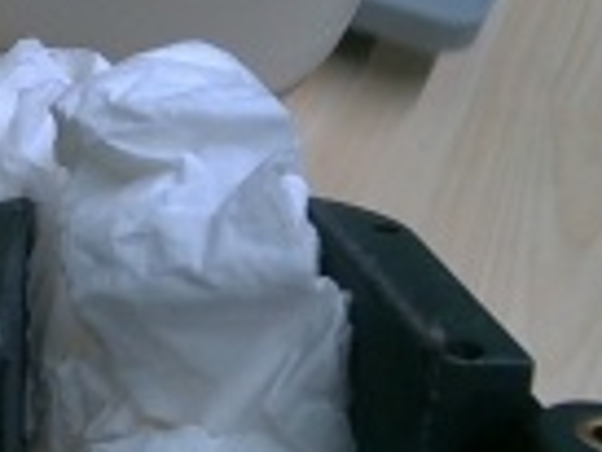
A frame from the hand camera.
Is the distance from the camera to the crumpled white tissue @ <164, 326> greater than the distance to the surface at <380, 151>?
no
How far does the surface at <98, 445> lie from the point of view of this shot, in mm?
88 millimeters
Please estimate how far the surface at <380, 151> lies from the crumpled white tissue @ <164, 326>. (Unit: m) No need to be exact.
0.18 meters
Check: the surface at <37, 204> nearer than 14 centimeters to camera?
yes
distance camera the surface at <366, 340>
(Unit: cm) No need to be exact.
9 centimeters
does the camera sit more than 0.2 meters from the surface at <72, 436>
no
